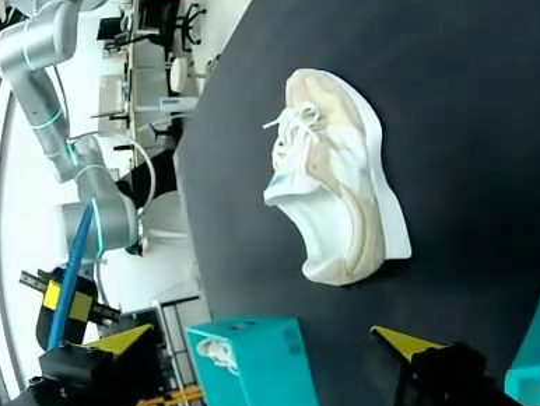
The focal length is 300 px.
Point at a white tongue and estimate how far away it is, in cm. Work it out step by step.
Position in the image: (288, 184)
Endpoints: (265, 190), (311, 177)
Span in pixels = sqrt((311 - 265)^2 + (190 - 177)^2) = 48 px
Physical span ≈ 4.8 cm
Depth = focal length * physical span / span in pixels = 300 * 4.8 / 48 = 30.0 cm
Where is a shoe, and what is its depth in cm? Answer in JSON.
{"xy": [329, 185], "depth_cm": 28.2}
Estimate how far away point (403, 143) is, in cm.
30.1
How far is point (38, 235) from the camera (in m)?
2.590
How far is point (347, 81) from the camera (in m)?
0.356
